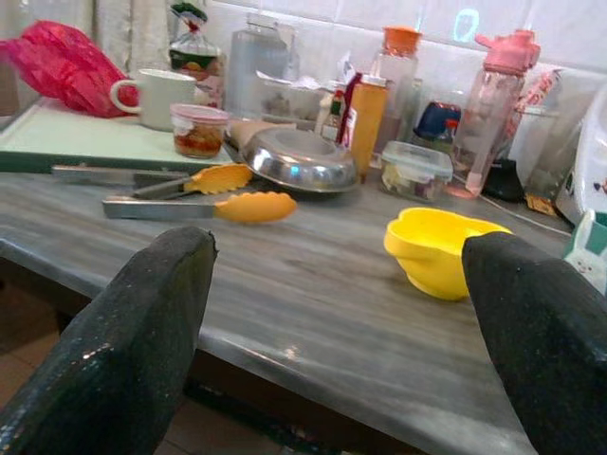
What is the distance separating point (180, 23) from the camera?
2.820 feet

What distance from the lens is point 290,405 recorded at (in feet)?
0.803

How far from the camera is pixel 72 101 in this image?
0.608 m

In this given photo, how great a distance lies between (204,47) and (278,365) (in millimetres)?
756

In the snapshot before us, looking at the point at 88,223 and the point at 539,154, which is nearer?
the point at 88,223

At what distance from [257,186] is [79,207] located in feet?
0.708

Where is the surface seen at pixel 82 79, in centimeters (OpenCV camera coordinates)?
(-34.6, -22.6, 60.2)

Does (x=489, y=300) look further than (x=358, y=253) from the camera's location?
No

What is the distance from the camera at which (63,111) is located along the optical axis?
2.014 ft

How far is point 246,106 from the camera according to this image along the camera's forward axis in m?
0.875

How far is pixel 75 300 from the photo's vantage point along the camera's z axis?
29.8cm

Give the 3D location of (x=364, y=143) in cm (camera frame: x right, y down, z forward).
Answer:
(9.8, -12.5, 60.4)

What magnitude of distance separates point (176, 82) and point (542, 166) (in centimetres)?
68.3

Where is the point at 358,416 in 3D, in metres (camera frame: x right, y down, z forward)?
(0.034, 0.115, 0.226)

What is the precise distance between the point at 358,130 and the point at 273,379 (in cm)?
44.0

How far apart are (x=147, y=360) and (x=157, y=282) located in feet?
0.044

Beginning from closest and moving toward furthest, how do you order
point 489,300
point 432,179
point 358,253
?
point 489,300 → point 358,253 → point 432,179

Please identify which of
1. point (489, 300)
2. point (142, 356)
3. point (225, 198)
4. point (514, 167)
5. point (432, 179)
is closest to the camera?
point (142, 356)

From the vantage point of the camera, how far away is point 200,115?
508mm

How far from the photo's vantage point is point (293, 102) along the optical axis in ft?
2.705

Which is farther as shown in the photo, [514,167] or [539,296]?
[514,167]

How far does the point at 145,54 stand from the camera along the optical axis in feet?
3.099

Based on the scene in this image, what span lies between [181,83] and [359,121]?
28.5 cm
